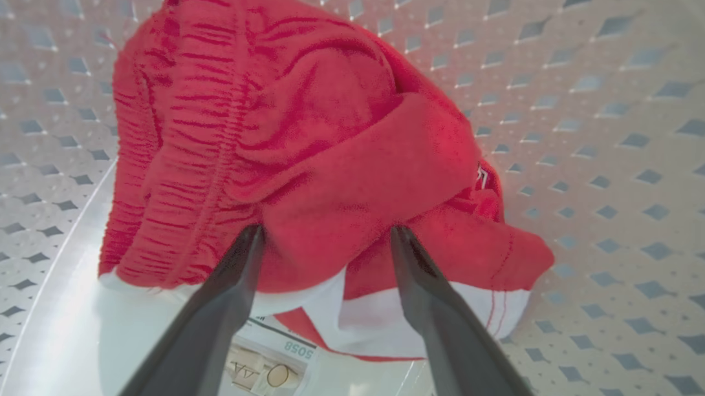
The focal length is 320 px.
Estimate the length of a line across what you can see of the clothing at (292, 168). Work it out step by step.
Physical size ≈ 17.0 cm
Endpoints: (117, 116), (544, 243)
Size in the image = √((544 − 117)² + (243 − 116)²) = 445 px
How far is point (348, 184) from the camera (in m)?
0.10
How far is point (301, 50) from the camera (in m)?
0.09
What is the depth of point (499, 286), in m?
0.13
